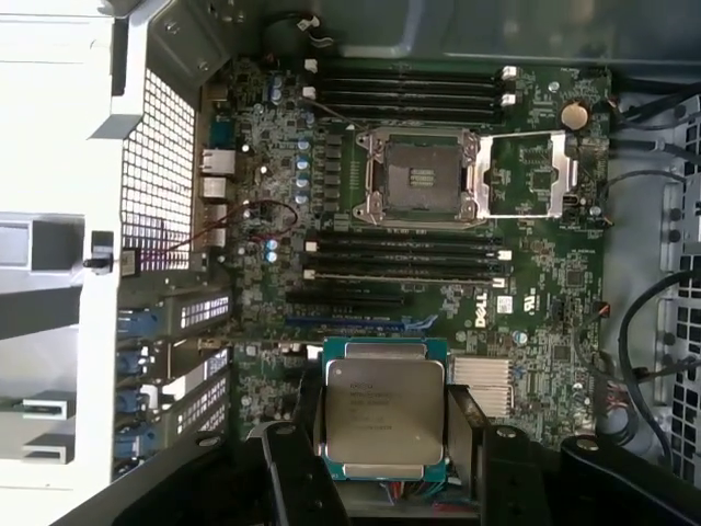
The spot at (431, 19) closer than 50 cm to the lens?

yes

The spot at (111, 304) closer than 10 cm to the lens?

no

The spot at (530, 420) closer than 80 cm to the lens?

yes

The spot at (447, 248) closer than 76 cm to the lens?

yes

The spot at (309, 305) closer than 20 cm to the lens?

no

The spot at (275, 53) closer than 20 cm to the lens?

no

